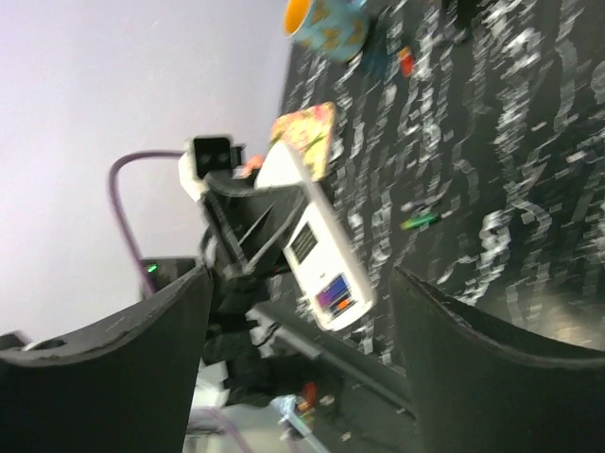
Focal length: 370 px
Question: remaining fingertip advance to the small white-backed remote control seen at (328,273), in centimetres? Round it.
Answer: About 5 cm.

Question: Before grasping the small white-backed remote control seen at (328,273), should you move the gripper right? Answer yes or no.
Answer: Yes

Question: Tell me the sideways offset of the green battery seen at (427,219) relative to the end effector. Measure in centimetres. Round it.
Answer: From here, 15 cm to the right.

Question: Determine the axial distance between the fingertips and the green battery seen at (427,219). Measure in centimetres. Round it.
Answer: 21 cm or so.

